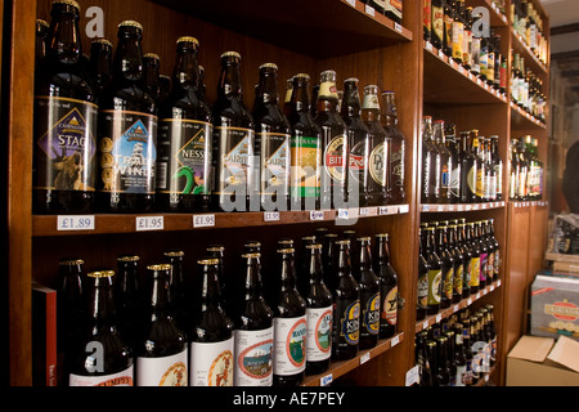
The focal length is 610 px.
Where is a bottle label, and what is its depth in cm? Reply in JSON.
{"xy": [64, 144], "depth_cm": 73.0}
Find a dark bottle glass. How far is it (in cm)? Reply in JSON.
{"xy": [128, 131], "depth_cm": 79.0}
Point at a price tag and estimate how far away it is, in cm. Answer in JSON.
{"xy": [75, 223], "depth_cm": 71.9}
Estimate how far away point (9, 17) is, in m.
0.694
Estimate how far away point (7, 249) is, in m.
0.678
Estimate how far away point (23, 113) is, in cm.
67.7
